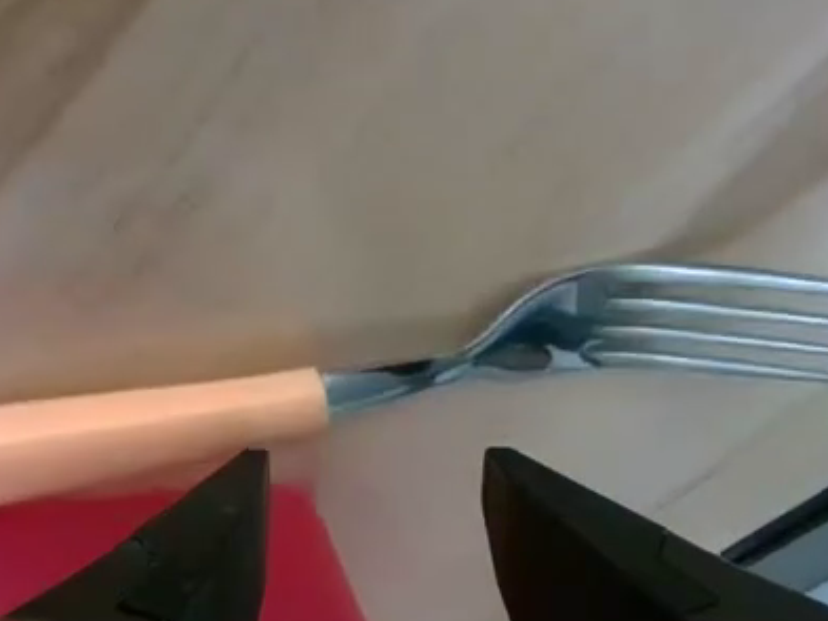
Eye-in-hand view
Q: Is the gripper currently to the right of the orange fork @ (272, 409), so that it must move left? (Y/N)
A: Y
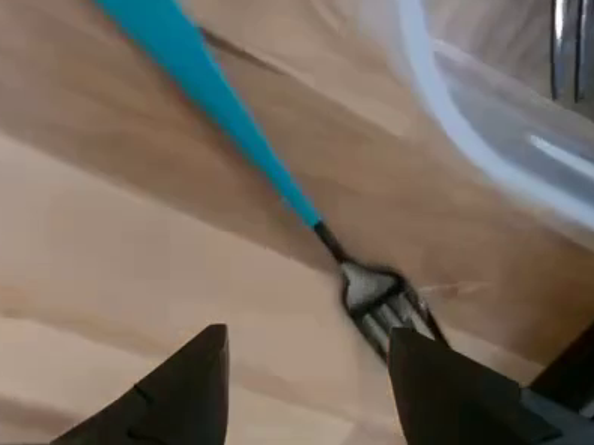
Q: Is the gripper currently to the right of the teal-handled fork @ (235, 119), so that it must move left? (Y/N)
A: Y
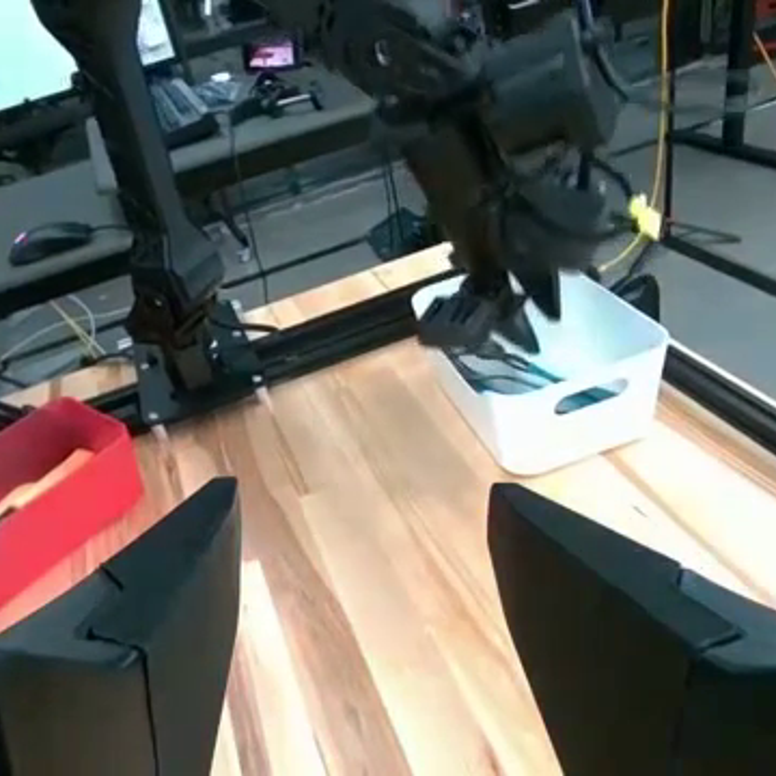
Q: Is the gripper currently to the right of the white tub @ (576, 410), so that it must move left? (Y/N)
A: N
